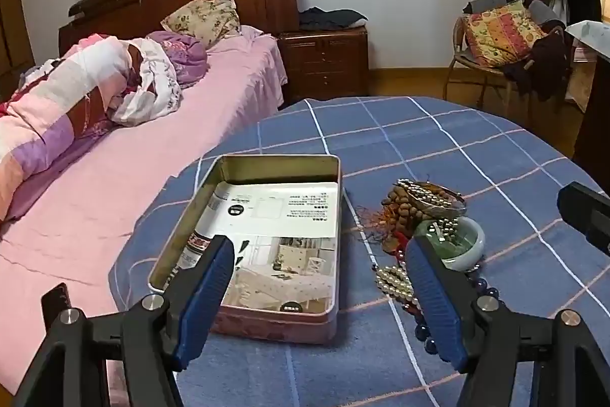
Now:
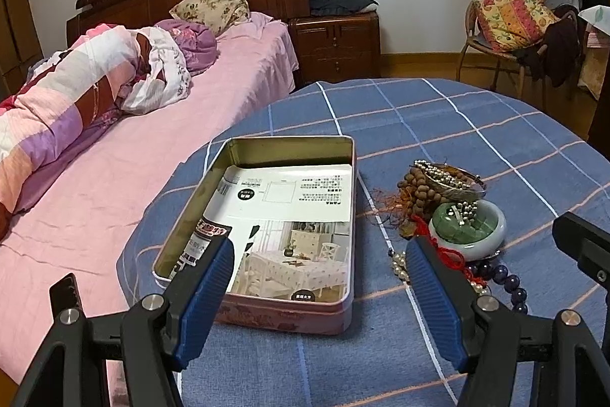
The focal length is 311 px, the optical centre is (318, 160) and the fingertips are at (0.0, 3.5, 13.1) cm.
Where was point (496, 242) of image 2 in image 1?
[475, 256]
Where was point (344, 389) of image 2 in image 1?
[330, 394]
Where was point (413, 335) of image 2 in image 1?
[395, 344]
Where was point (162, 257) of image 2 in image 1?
[156, 269]
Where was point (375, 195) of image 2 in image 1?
[360, 212]
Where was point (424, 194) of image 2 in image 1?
[407, 212]
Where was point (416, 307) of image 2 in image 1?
[398, 318]
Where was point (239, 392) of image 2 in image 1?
[231, 397]
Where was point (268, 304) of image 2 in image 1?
[258, 314]
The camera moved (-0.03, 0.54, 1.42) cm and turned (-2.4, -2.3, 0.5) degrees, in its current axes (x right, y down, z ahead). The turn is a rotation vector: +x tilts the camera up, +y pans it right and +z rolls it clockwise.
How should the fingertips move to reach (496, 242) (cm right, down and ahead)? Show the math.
Match in image 1: (475, 256)
Lens distortion: too large to triangulate
Depth ≈ 21.5 cm
Right of the camera ≈ 14.4 cm
Down from the camera ≈ 6.6 cm
From the fingertips = (right, down, depth) - fingertips = (14.4, 6.6, 21.5) - (0.0, 3.5, 13.1) = (14.4, 3.1, 8.4) cm
Would the fingertips close on that exact spot? no
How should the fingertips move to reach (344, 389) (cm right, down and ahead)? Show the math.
Match in image 1: (330, 394)
Lens distortion: too large to triangulate
Depth ≈ 16.4 cm
Right of the camera ≈ 1.7 cm
Down from the camera ≈ 15.1 cm
From the fingertips = (right, down, depth) - fingertips = (1.7, 15.1, 16.4) - (0.0, 3.5, 13.1) = (1.7, 11.6, 3.3) cm
Would the fingertips close on that exact spot? no
